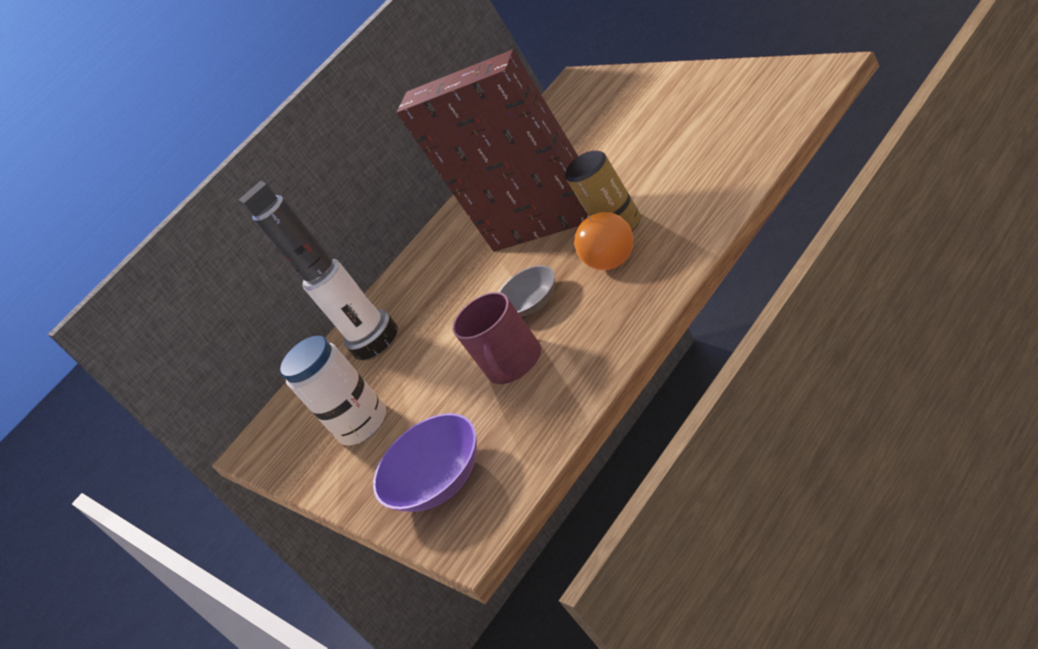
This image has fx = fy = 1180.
- pixel (112,263) depth from viewpoint (metres): 4.5
- the mug at (500,342) → pixel (598,190) length (metres): 0.3
- 3D dist the can at (294,240) to the bowl at (530,289) (metres): 0.4
- depth to the mug at (500,342) (metres): 1.6
